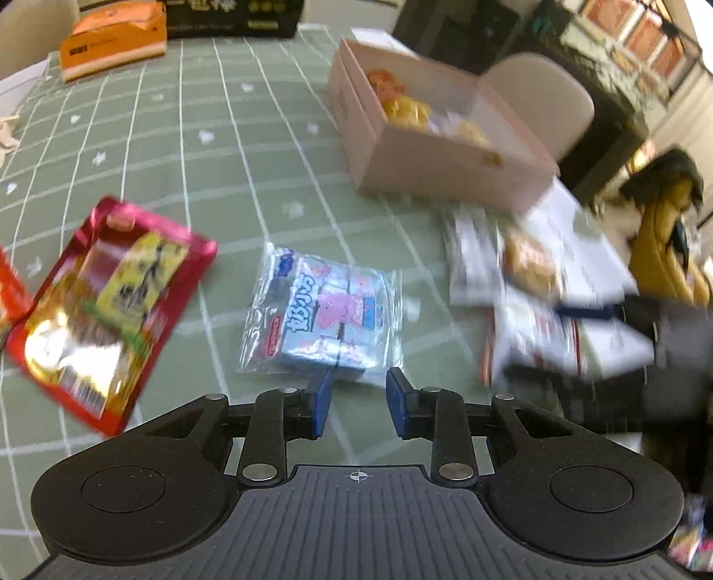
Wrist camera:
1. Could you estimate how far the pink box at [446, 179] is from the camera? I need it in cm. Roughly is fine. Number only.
26
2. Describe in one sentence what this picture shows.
A black gripper with blue-padded tips points at a clear-wrapped pack with a pink cartoon character, on a green checked tablecloth with other packets and a pale pink box.
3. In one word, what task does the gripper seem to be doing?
Grasping
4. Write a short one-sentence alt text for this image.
A robot gripper reaches toward a small wrapped packet on a checked tablecloth.
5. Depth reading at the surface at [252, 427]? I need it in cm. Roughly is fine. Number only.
8
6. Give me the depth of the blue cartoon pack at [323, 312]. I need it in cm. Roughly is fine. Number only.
17
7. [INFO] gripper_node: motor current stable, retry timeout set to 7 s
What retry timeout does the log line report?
7 s
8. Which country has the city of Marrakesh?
Morocco
